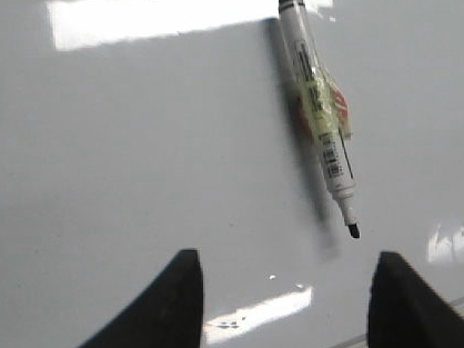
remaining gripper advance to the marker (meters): 0.186
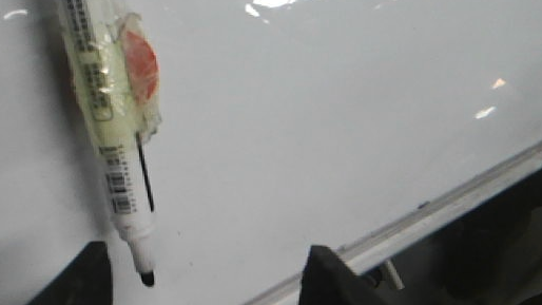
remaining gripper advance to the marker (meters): 0.053
